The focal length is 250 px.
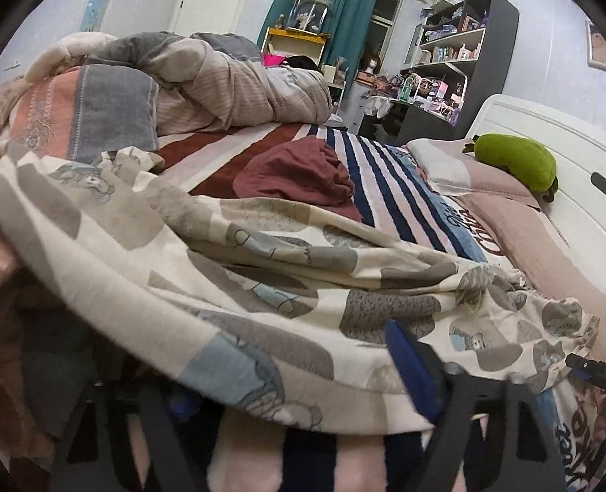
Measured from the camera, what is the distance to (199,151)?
44.8 centimetres

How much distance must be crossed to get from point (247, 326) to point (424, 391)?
6.8cm

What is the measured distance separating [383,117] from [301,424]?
1827 mm

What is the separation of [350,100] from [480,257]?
2.70 m

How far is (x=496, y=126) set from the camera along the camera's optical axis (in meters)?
0.90

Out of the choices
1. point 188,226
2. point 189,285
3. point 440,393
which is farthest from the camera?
point 188,226

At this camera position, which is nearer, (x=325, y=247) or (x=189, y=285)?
(x=189, y=285)

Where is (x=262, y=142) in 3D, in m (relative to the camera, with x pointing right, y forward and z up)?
(-0.107, 0.601, 0.273)

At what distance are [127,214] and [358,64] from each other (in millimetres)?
2946

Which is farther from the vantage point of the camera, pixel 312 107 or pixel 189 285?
pixel 312 107

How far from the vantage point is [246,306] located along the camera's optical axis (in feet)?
0.55

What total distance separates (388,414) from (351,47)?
2.99 metres

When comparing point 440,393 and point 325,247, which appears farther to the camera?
point 325,247

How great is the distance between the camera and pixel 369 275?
0.22m

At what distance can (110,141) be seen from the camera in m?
0.30

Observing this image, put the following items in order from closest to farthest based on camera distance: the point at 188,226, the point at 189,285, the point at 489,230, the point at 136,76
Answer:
the point at 189,285
the point at 188,226
the point at 136,76
the point at 489,230

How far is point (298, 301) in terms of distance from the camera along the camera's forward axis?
18.5cm

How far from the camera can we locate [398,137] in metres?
1.27

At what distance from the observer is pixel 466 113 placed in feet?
3.56

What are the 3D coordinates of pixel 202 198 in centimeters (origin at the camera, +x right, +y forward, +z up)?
(-12.5, 28.4, 5.9)

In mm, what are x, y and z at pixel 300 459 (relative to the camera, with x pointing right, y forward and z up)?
(-2, 102, -124)

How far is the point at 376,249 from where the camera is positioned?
22.4cm

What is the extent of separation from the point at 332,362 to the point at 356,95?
118.02 inches
